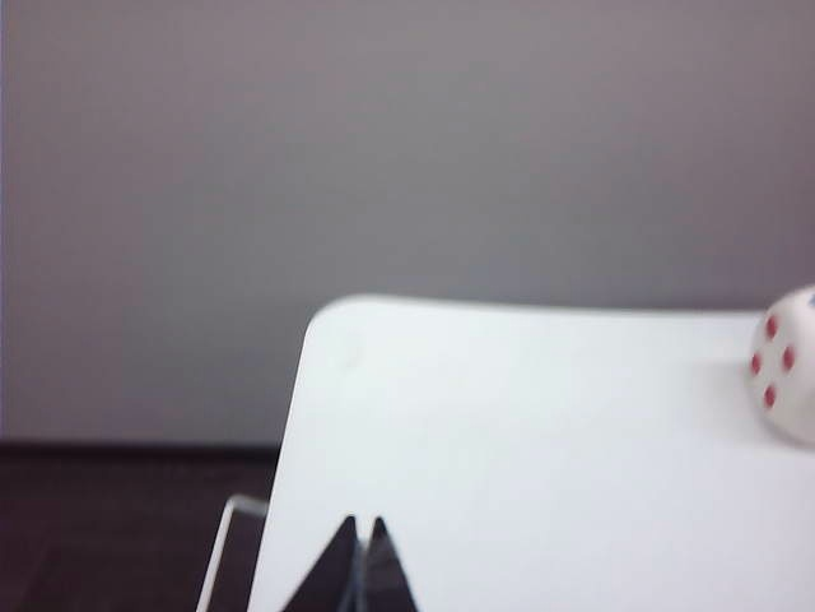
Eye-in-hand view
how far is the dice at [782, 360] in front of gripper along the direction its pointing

The forward offset of the dice at [782, 360] from the gripper's fingertips along the approach axis is 250 mm.

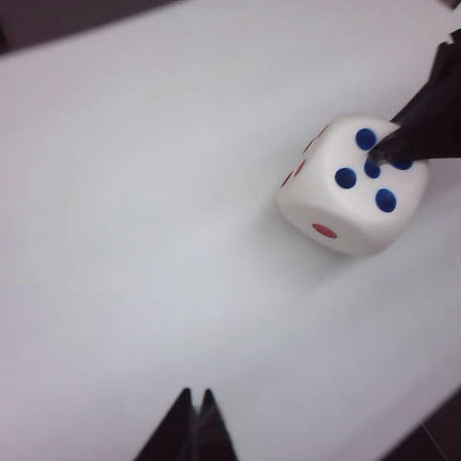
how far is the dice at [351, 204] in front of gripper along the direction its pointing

The forward offset of the dice at [351, 204] from the gripper's fingertips along the approach axis is 199 mm.

